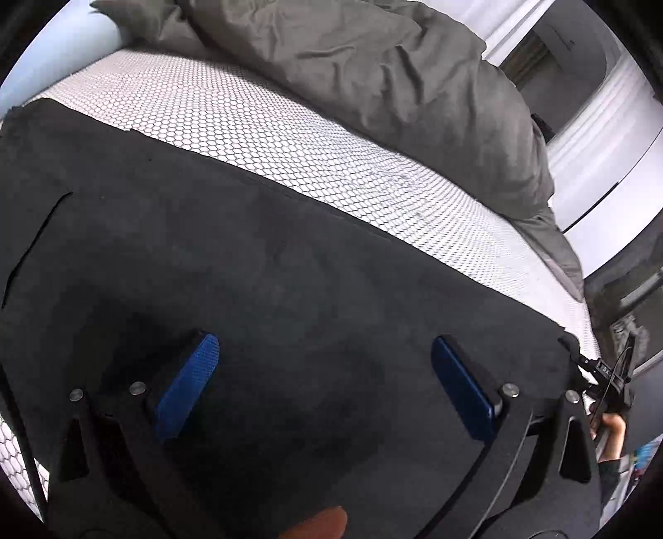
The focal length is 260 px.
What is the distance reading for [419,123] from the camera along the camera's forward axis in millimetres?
369

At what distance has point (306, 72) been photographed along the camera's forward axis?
30.5 centimetres

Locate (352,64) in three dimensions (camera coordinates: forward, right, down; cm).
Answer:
(32.9, 4.2, -33.5)

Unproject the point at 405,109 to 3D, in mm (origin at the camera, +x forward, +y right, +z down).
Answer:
(362, 134, -265)

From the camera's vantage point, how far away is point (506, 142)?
39.9 cm

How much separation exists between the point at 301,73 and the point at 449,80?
0.293 m

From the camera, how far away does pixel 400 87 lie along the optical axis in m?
0.354

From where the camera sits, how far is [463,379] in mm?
84

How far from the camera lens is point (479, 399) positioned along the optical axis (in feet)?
0.223

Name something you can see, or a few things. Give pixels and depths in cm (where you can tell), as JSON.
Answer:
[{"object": "pale blue pillow", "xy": [54, 54]}, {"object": "crumpled grey duvet", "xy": [373, 74], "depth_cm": 34.2}]

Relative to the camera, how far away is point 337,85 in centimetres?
32.7

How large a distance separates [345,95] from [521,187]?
440 millimetres

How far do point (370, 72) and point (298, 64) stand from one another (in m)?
0.128

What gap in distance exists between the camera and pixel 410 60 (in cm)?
34.9

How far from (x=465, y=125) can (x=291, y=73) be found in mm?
320
